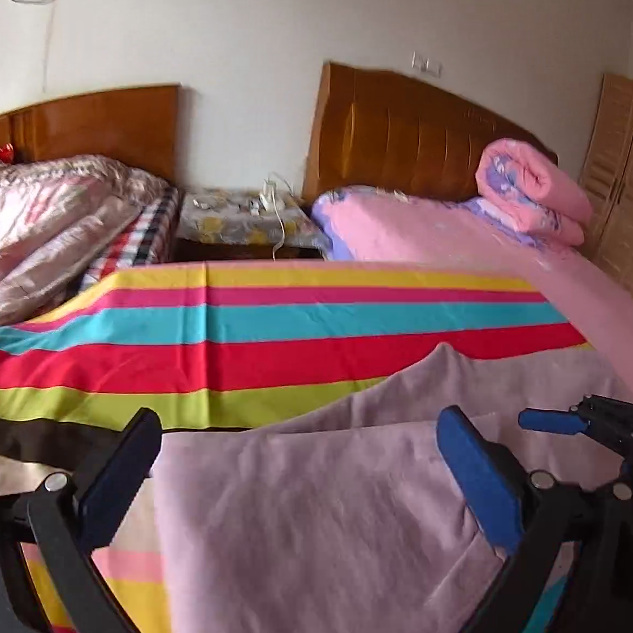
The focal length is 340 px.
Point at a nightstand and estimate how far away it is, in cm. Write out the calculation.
Pixel: (242, 221)
Edge pixels: (178, 225), (312, 222)
Span in the image = sqrt((312 - 178)^2 + (225 - 222)^2) = 134 px
Physical span: about 48.9 cm
Depth = focal length * physical span / span in the image = 340 * 48.9 / 134 = 124.1 cm
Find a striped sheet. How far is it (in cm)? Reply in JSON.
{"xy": [214, 334], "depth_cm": 35.0}
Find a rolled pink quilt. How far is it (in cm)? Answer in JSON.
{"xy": [534, 189], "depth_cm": 117.6}
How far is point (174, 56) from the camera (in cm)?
101.4
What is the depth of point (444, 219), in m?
1.245
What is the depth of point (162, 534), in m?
0.156
